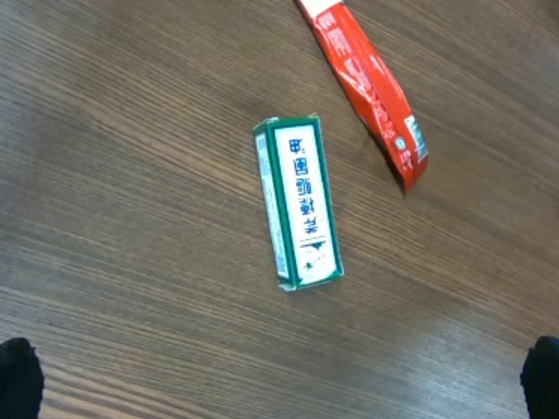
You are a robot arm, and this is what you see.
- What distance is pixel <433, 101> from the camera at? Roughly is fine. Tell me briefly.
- In this image, the depth of pixel <433, 101> is roughly 33 centimetres.
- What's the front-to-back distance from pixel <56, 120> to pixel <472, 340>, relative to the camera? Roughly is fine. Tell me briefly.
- The depth of pixel <472, 340> exceeds that of pixel <56, 120> by 8 centimetres.
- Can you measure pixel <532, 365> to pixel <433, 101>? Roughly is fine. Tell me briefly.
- The distance of pixel <532, 365> from pixel <433, 101> is about 27 centimetres.
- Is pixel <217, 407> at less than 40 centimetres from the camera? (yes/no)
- Yes.
